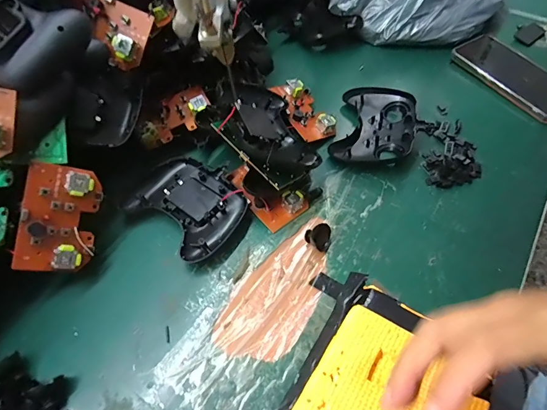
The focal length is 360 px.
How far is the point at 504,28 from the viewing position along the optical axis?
0.543 metres

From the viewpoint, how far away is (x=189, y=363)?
0.293 m

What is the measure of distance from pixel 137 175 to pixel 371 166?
0.508m

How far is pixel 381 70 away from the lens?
1.659 ft

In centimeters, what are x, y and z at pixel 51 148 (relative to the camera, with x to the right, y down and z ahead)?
(-19.1, -4.8, 32.4)

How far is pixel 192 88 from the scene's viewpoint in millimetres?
433

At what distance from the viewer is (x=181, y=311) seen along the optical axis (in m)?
0.318

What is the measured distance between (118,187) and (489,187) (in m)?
0.634

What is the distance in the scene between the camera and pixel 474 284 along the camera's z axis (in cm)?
31.1

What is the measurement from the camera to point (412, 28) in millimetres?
508

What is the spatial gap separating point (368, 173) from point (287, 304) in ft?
0.574

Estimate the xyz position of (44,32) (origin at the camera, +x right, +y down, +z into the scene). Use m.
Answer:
(-0.177, -0.134, 0.296)

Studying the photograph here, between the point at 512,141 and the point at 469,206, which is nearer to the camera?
the point at 469,206

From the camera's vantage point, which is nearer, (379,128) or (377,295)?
(377,295)

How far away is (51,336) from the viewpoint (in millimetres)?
318

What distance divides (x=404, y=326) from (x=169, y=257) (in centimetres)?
22.3

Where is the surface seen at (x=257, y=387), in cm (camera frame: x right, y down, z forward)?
(-1.2, 14.4, 27.7)

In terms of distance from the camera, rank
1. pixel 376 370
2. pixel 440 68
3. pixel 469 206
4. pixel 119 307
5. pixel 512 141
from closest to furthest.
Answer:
pixel 376 370 → pixel 119 307 → pixel 469 206 → pixel 512 141 → pixel 440 68

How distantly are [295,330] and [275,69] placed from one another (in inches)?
14.88

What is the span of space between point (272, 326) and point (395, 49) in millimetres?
433

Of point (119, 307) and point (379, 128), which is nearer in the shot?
point (119, 307)

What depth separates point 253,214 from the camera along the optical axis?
0.372 metres

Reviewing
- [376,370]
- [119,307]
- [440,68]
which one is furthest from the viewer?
[440,68]
